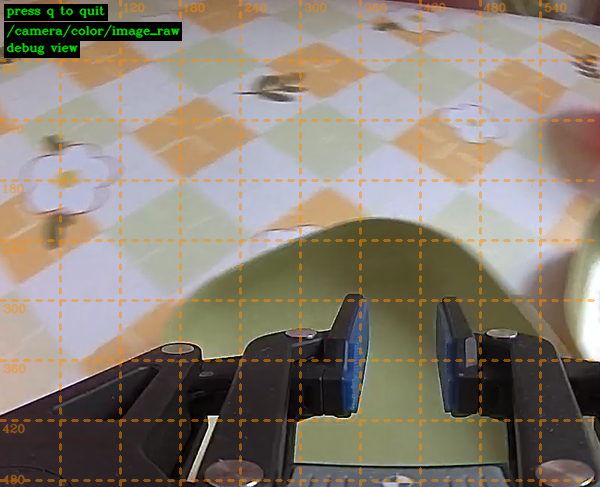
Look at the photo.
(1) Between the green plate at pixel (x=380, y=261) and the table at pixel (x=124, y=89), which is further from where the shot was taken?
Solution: table
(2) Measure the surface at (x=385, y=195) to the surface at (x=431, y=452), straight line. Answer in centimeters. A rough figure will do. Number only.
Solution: 15
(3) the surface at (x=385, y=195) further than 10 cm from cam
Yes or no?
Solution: yes
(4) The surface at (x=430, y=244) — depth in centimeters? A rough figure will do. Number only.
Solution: 23
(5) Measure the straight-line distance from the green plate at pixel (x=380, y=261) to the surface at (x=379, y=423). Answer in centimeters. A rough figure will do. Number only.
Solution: 7
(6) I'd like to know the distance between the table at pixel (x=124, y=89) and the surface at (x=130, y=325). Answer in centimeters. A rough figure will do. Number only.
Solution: 18
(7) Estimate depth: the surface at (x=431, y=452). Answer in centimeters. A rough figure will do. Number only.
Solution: 22
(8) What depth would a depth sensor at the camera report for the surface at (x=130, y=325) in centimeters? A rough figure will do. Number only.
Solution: 26
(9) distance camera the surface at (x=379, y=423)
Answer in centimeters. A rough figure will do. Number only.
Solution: 23
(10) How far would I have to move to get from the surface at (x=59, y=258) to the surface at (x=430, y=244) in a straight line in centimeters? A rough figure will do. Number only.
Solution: 18
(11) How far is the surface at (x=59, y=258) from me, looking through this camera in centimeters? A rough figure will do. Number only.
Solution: 27
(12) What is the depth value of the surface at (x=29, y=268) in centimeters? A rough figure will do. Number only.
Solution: 27
